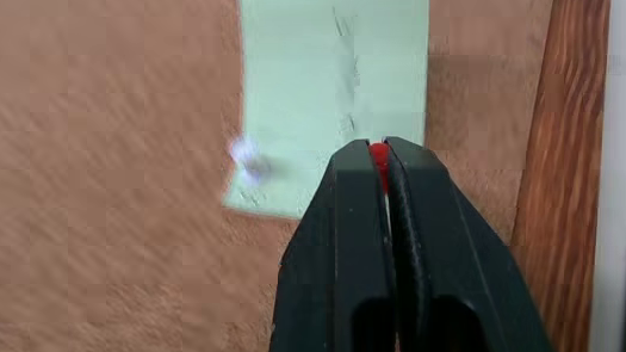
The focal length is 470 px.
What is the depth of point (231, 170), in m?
0.131
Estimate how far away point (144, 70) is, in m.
0.157
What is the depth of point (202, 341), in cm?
10.2
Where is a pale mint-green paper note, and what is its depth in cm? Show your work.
Pixel: (333, 5)
Endpoints: (243, 69), (425, 76)
Span in pixels = sqrt((425 - 243)^2 + (76 - 69)^2) = 182 px
True span: about 5.1 cm
Distance = focal length * true span / span in pixels = 470 * 5.1 / 182 = 13.2 cm
